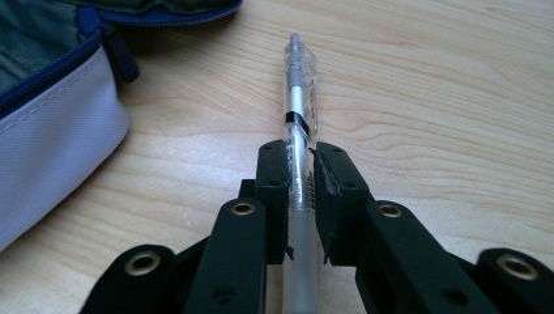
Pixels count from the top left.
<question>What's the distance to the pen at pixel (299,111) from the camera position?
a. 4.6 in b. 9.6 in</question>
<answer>a</answer>
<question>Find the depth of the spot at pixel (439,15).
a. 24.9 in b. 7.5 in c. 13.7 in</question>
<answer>b</answer>
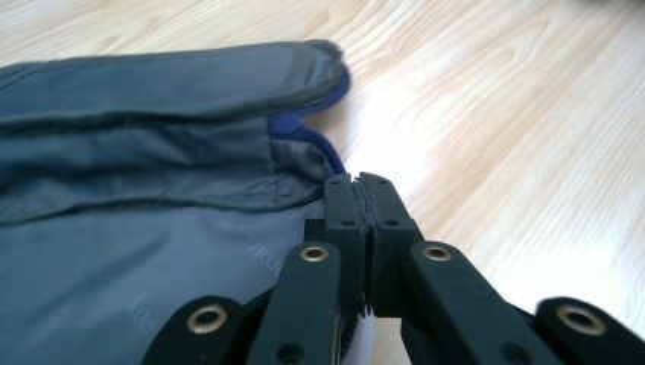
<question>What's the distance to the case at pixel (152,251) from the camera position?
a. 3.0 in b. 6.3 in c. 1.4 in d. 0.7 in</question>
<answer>b</answer>
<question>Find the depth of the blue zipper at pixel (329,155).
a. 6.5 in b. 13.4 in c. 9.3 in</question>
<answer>a</answer>
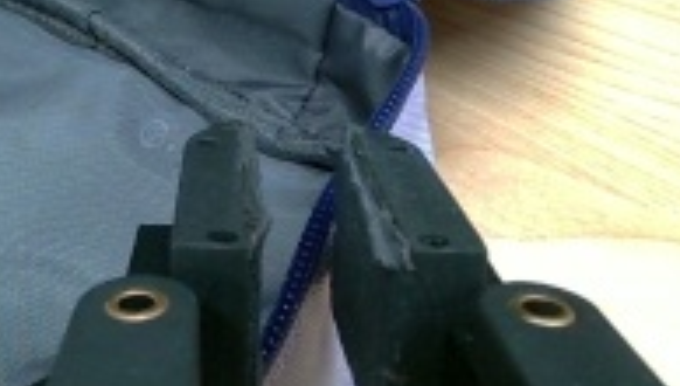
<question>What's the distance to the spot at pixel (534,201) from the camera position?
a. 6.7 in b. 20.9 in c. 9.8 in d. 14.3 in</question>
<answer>a</answer>
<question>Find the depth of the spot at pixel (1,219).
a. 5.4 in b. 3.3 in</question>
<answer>a</answer>
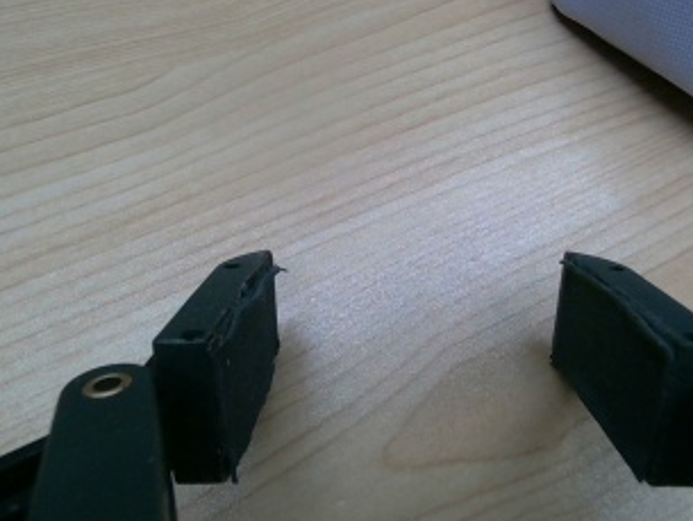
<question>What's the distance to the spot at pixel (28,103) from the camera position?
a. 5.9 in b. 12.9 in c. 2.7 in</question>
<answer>a</answer>
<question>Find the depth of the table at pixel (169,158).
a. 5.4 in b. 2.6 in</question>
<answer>a</answer>
